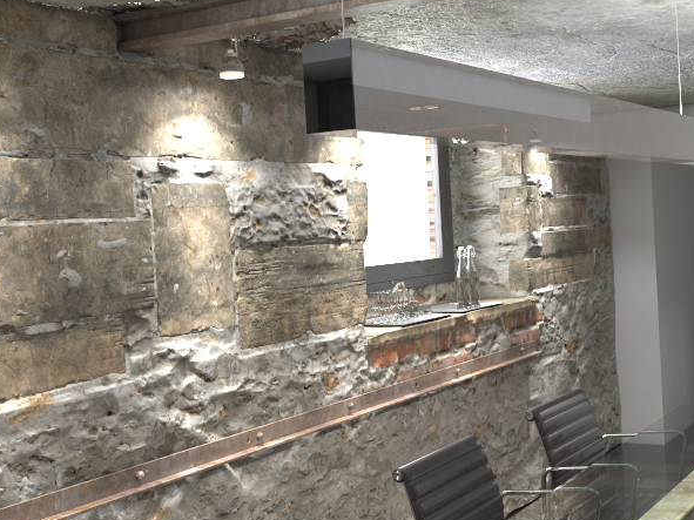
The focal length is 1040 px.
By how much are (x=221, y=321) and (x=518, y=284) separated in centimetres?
253

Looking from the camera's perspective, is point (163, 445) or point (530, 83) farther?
point (163, 445)

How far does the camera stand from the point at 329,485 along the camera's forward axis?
12.7 feet

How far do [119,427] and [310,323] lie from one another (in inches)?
39.4

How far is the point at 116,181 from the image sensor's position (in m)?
3.04

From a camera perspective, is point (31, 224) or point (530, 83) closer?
point (530, 83)

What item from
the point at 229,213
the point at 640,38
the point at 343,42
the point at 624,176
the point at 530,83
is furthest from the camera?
the point at 624,176

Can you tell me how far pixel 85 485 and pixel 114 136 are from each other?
0.98 meters

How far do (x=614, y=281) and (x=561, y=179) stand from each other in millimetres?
1038

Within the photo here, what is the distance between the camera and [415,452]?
4.45m

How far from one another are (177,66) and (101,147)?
0.43m

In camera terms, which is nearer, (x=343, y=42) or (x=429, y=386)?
(x=343, y=42)

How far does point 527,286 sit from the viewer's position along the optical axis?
218 inches

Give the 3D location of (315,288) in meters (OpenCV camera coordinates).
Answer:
(-0.12, 0.10, 3.86)

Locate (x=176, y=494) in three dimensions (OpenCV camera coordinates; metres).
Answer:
(-0.52, 0.72, 3.22)

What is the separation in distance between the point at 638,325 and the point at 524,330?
150cm

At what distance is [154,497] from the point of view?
10.3ft

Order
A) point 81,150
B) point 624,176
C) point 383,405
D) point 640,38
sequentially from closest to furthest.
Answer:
point 81,150, point 640,38, point 383,405, point 624,176

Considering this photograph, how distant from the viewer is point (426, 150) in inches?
214

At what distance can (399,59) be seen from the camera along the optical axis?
137cm

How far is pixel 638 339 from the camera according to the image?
661 centimetres

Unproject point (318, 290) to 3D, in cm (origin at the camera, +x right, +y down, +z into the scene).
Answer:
(-10, 11, 388)

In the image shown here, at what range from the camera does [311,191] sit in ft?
12.6
